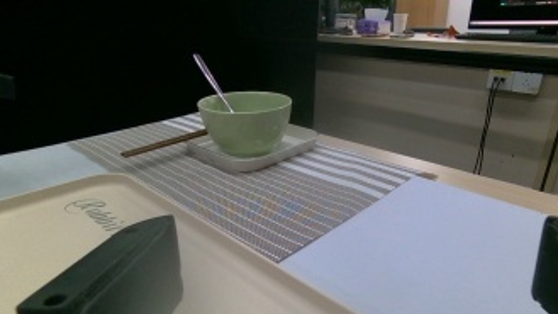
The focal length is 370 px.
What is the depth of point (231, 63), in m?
1.09
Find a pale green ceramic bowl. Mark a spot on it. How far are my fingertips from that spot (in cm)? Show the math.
Where the fingertips would meet: pixel (352, 224), depth ≈ 11.2 cm
Pale green ceramic bowl: pixel (245, 131), depth ≈ 43.9 cm
Ahead = object depth - fingertip depth = 43.9 - 11.2 = 32.7 cm
Right of the fingertips ≈ -10.2 cm
Down from the fingertips ≈ -9.2 cm
Distance = sqrt(ahead^2 + right^2 + down^2) = sqrt(32.7^2 + (-10.2)^2 + (-9.2)^2) = 35.5 cm
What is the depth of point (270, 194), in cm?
38.8
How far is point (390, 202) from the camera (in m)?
0.37
